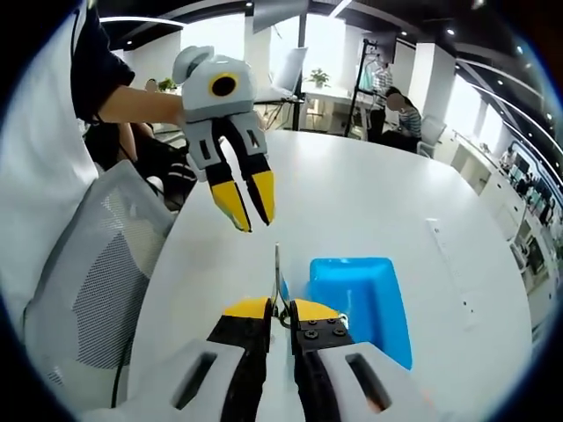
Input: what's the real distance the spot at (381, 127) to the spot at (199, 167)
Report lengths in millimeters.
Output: 2607mm
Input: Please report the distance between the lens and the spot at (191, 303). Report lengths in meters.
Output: 0.22m
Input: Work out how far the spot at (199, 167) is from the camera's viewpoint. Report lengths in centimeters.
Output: 16cm
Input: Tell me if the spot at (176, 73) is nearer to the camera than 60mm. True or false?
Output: False
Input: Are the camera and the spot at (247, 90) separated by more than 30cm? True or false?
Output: False
